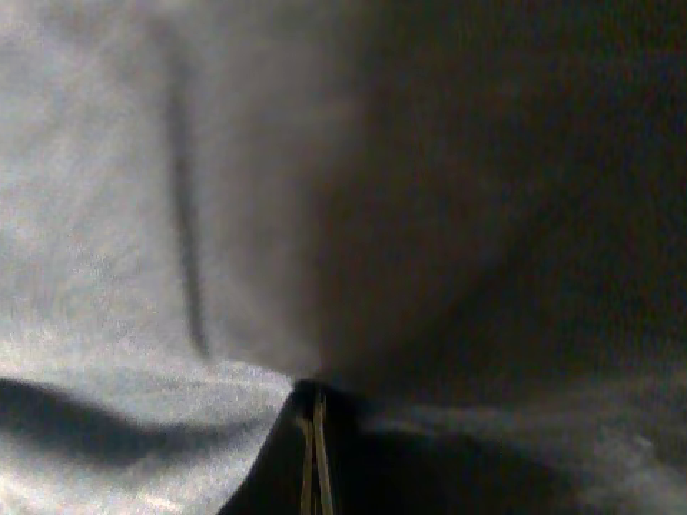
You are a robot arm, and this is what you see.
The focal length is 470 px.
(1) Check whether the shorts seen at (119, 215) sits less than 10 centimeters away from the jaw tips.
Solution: Yes
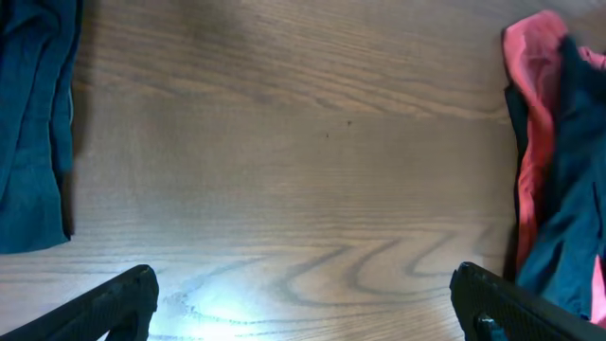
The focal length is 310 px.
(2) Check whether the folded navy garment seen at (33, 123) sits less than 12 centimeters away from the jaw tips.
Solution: No
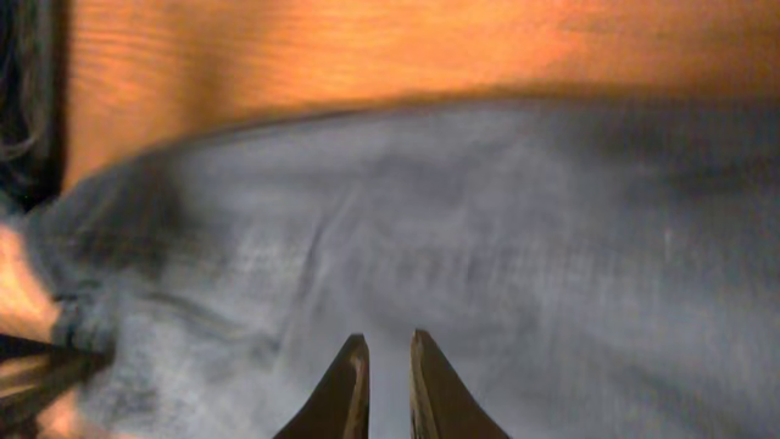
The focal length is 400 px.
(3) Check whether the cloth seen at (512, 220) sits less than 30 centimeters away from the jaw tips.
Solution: Yes
